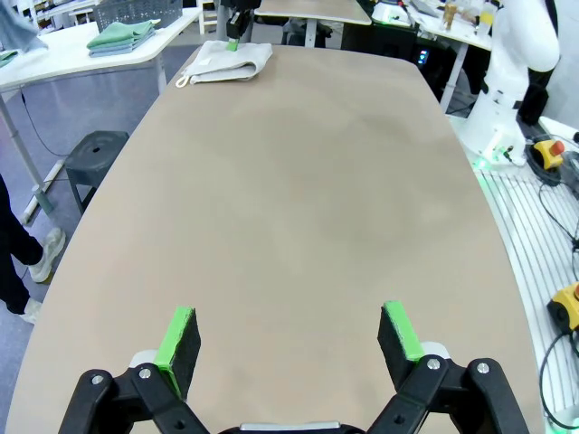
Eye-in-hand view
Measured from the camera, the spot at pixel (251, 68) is 65 cm away.
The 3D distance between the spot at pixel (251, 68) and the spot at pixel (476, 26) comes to 184 cm.
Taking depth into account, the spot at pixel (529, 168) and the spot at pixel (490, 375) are 94 cm apart.
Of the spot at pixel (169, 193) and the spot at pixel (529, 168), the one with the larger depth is the spot at pixel (529, 168).
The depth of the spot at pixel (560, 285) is 52 cm.
